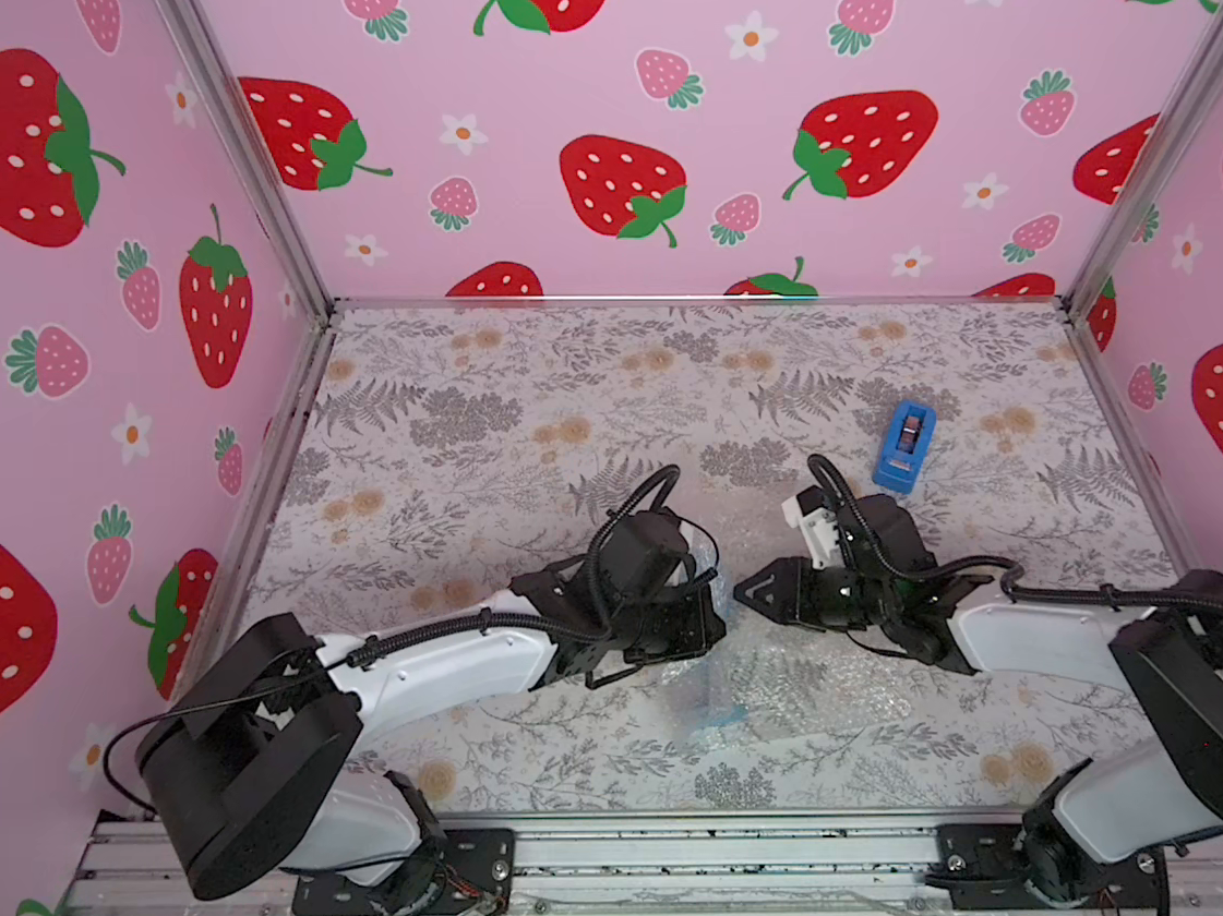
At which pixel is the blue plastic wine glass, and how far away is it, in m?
(702, 698), 0.794 m
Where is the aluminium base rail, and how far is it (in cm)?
(592, 898), 74.5 cm
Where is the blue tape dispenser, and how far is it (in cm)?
(908, 436), 102.6 cm
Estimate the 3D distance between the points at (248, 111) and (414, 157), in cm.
20.6
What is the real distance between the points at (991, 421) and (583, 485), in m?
0.570
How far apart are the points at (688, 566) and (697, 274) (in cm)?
63.8
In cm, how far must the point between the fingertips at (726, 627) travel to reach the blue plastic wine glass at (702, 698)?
7.6
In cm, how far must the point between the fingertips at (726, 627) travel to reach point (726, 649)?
6.8
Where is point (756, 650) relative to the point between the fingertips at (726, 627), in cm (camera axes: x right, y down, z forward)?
3.9, 4.3, 5.5
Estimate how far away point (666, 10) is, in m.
0.936
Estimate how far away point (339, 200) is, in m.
1.113
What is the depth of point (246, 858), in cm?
43.0
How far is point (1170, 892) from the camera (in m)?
0.722
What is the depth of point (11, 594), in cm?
68.2
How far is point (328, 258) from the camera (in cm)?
120.6
